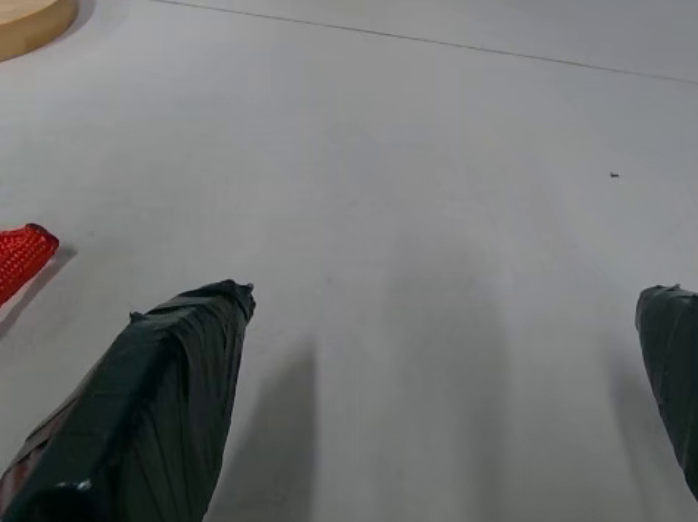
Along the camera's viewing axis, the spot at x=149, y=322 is 7.8cm out.
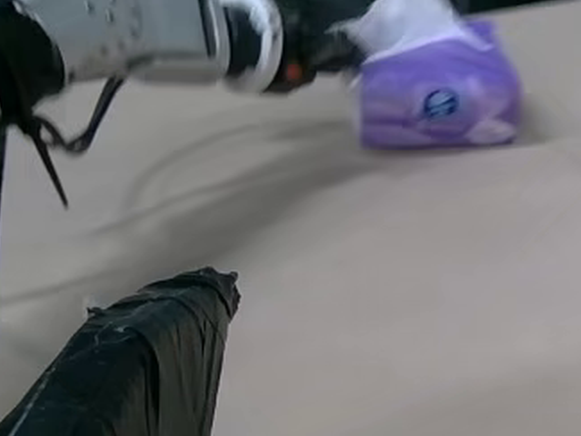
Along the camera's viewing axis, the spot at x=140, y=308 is 8.3cm out.
